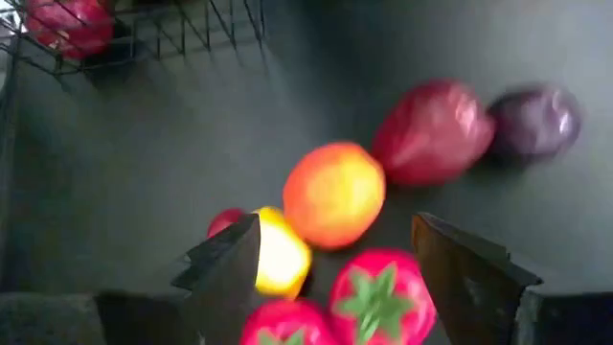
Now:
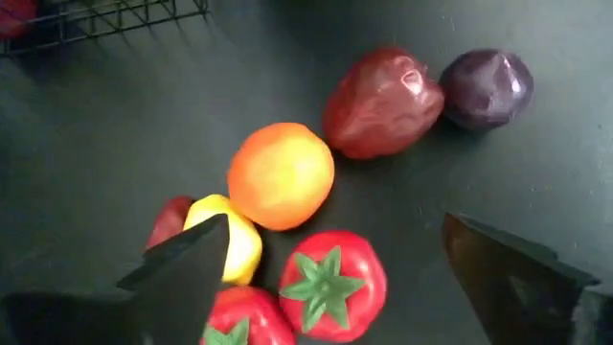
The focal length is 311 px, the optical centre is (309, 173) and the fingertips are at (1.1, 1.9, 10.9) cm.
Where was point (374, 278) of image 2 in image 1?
[425, 298]
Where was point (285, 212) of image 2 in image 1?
[337, 231]
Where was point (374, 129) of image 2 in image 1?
[426, 158]
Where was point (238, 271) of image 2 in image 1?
[287, 284]
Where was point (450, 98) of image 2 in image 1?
[498, 131]
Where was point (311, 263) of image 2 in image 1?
[365, 279]
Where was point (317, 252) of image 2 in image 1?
[369, 270]
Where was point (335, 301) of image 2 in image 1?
[389, 318]
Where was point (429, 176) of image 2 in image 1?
[473, 205]
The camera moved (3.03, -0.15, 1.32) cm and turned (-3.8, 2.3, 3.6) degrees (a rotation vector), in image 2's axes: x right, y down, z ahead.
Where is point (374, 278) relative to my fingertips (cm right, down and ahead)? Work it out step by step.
In image 1: (425, 298)
Lens distortion: small
Without the rotation = (425, 298) rotated by (3.8, -2.3, -3.6) degrees = (415, 266)
Parallax in x = 415 − 374 = 41 px
Pixels from centre = 415 − 309 = 106 px
Depth = (focal length × move right − pixels from centre × move ahead) ÷ parallax = (311 × 3.03 − 106 × 1.32) ÷ 41 = (942.33 − 139.92) ÷ 41 = 802.41 ÷ 41 = 19.6 cm
Right of the camera = (x − centre x) × depth ÷ focal length = (374 − 309) × 19.6 ÷ 311 = 4.1 cm
Down from the camera = (y − centre y) × depth ÷ focal length = (278 − 173) × 19.6 ÷ 311 = 6.6 cm
From the fingertips = (right, down, depth) − fingertips = (4.1, 6.6, 19.6) − (1.1, 1.9, 10.9) = (3.0, 4.7, 8.7) cm
Between the fingers? no
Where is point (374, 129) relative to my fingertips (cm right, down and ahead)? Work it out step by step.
In image 1: (426, 158)
Lens distortion: small
Without the rotation = (426, 158) rotated by (3.8, -2.3, -3.6) degrees = (411, 131)
Parallax in x = 411 − 374 = 37 px
Pixels from centre = 411 − 309 = 102 px
Depth = (focal length × move right − pixels from centre × move ahead) ÷ parallax = (311 × 3.03 − 102 × 1.32) ÷ 37 = (942.33 − 134.64) ÷ 37 = 807.69 ÷ 37 = 21.8 cm
Right of the camera = (x − centre x) × depth ÷ focal length = (374 − 309) × 21.8 ÷ 311 = 4.6 cm
Down from the camera = (y − centre y) × depth ÷ focal length = (129 − 173) × 21.8 ÷ 311 = -3.1 cm
From the fingertips = (right, down, depth) − fingertips = (4.6, -3.1, 21.8) − (1.1, 1.9, 10.9) = (3.5, -5.0, 10.9) cm
Between the fingers? no
